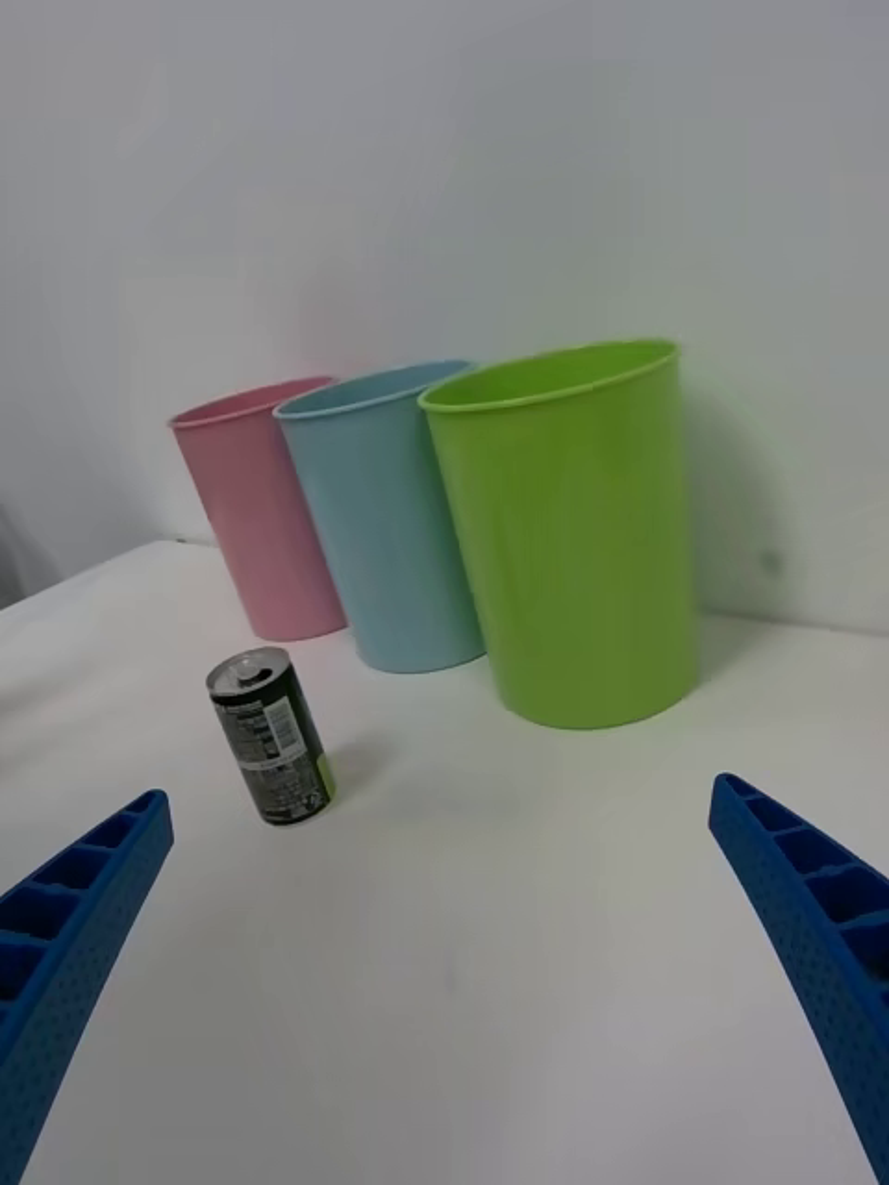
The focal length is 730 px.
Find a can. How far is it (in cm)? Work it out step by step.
Location: (273, 735)
Edge pixels: (240, 655), (306, 820)
Apparent span = √((306 - 240)² + (820 - 655)²) = 178 px
Real span ≈ 11.2 cm
Depth = focal length · real span / apparent span = 730 · 11.2 / 178 = 45.9 cm
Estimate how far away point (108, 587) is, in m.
0.993
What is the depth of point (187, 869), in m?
0.445
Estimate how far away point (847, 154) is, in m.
0.396
